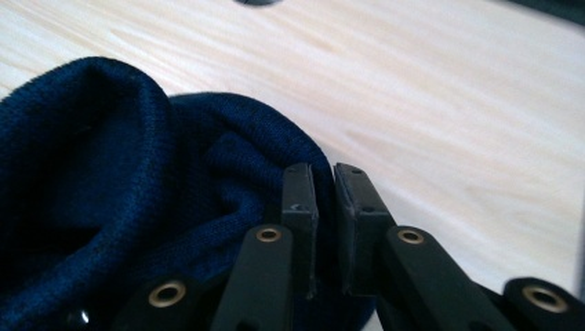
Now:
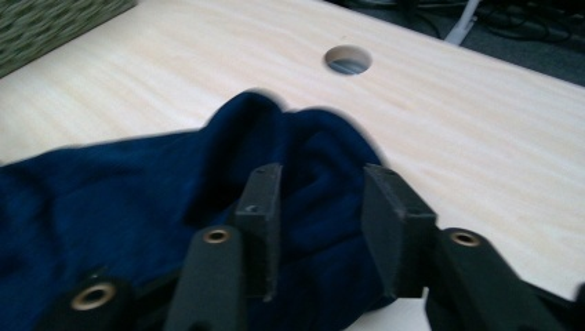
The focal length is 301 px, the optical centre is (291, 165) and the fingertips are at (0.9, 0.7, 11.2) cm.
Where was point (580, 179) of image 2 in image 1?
[538, 134]
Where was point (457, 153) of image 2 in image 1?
[393, 108]
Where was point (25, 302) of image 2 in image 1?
out of view
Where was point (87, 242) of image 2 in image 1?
out of view
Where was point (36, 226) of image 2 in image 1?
out of view
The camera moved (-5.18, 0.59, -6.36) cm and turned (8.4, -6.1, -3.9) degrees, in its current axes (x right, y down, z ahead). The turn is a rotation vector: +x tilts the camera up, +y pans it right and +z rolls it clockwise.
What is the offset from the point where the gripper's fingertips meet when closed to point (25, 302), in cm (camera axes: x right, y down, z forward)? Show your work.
Same point in image 1: out of view, so can't triangulate
Depth ≈ 17.4 cm
Right of the camera = (x − centre x) × depth ÷ focal length = (25 − 291) × 17.4 ÷ 301 = -15.4 cm
Down from the camera = (y − centre y) × depth ÷ focal length = (302 − 165) × 17.4 ÷ 301 = 7.9 cm
Offset = (right, down, depth) − fingertips = (-15.4, 7.9, 17.4) − (0.9, 0.7, 11.2) = (-16.3, 7.2, 6.2) cm
Between the fingers? no
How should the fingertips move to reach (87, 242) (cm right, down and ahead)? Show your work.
Same point in image 1: out of view, so can't triangulate
Depth ≈ 19.3 cm
Right of the camera ≈ -13.3 cm
Down from the camera ≈ 5.0 cm
Offset = (right, down, depth) − fingertips = (-13.3, 5.0, 19.3) − (0.9, 0.7, 11.2) = (-14.2, 4.3, 8.1) cm
Between the fingers? no
